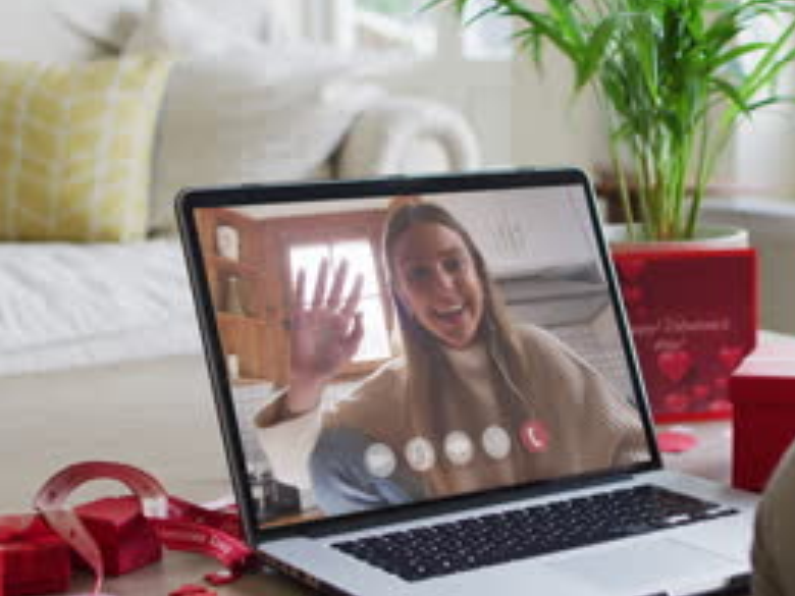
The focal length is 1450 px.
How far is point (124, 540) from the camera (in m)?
0.896
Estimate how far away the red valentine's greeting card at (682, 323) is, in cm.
131.2
